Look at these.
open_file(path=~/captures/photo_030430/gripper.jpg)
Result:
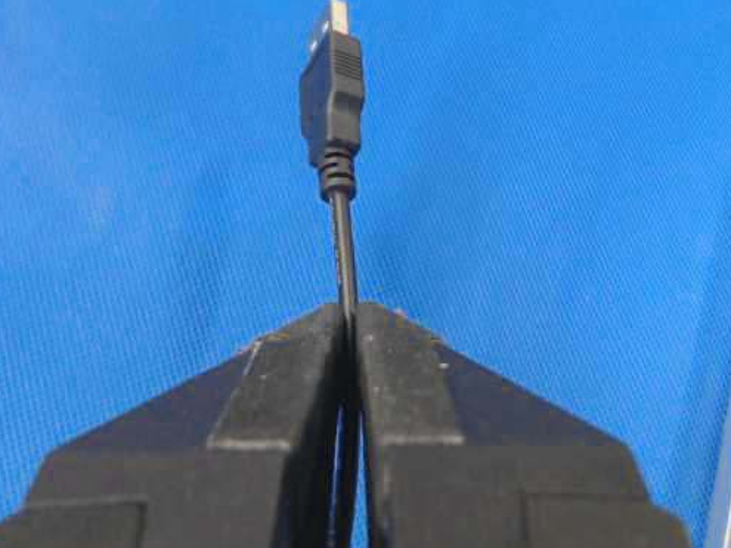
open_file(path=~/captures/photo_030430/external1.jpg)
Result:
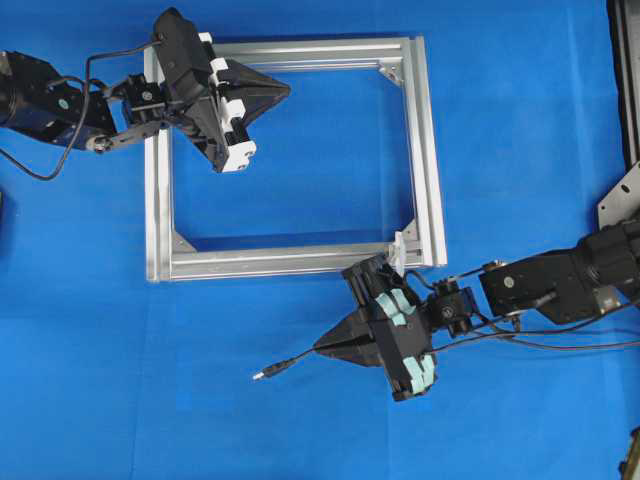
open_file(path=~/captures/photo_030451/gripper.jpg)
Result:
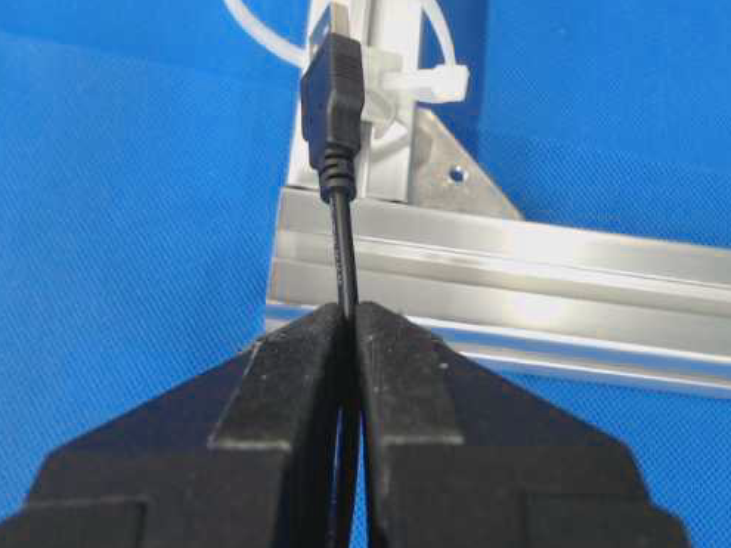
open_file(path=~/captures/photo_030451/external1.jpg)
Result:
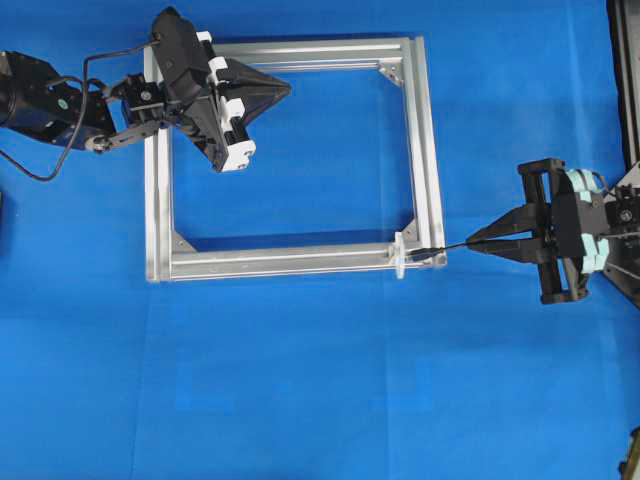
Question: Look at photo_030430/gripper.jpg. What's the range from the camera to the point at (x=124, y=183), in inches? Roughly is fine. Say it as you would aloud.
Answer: Nine inches

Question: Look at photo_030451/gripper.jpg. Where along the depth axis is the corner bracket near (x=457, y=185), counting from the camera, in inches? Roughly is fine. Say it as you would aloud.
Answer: Nine inches

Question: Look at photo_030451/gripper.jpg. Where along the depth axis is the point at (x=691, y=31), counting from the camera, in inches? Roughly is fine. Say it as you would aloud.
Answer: Twelve inches

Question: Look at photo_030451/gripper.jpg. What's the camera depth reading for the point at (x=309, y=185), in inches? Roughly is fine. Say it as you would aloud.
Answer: Nine inches

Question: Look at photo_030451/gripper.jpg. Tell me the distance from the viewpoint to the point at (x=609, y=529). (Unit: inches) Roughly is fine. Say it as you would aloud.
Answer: Three inches

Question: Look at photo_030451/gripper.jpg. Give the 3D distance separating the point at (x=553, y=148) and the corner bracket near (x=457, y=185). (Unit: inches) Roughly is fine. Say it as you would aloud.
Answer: Two inches

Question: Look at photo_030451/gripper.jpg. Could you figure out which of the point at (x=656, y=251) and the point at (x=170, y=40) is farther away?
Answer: The point at (x=170, y=40)

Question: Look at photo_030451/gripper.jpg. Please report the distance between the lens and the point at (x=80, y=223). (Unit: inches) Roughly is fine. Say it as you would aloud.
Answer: Ten inches

